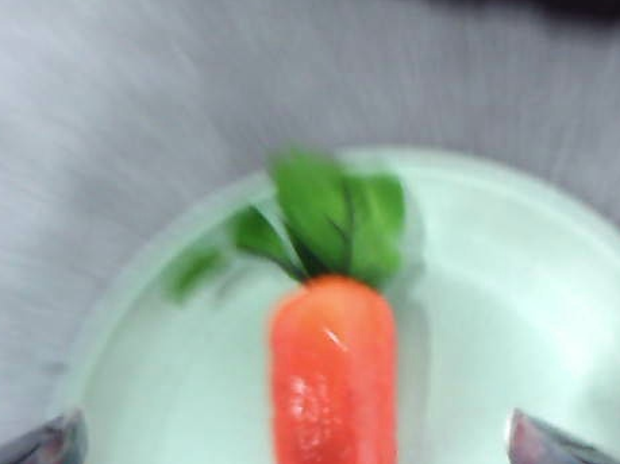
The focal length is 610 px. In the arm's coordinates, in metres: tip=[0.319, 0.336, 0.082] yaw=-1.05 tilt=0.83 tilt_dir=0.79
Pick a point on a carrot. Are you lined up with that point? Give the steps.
Carrot: pixel (330, 417)
Going straight down, the gripper lands at: (336, 456)
Error right in the image ~ -0.001 m
Error up in the image ~ 0.010 m
Image right, in the arm's axes = (cos(yaw), sin(yaw)) = (cos(-1.05), sin(-1.05)) = (0.498, -0.867)
Image up, in the arm's axes = (-sin(yaw), cos(yaw)) = (0.867, 0.498)
Move = error right * image right + error up * image up = -0.001 * (0.498, -0.867) + 0.010 * (0.867, 0.498) = (0.008, 0.006) m
New position = tip + move = (0.319, 0.336) + (0.008, 0.006) = (0.327, 0.342) m
Distance to move = sqrt(0.008**2 + 0.006**2) = 0.010 m
Lined up (within 0.02 m)? 0.010 < 0.02, so yes
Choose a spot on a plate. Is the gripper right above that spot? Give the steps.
Plate: pixel (535, 337)
Going straight down, the gripper lands at: (336, 456)
Error right in the image ~ 0.058 m
Error up in the image ~ 0.039 m
Image right, in the arm's axes = (cos(yaw), sin(yaw)) = (cos(-1.05), sin(-1.05)) = (0.498, -0.867)
Image up, in the arm's axes = (-sin(yaw), cos(yaw)) = (0.867, 0.498)
Move = error right * image right + error up * image up = 0.058 * (0.498, -0.867) + 0.039 * (0.867, 0.498) = (0.063, -0.031) m
New position = tip + move = (0.319, 0.336) + (0.063, -0.031) = (0.382, 0.305) m
Distance to move = sqrt(0.063**2 + (-0.031)**2) = 0.070 m
Lined up (within 0.02 m)? 0.070 >= 0.02, so no
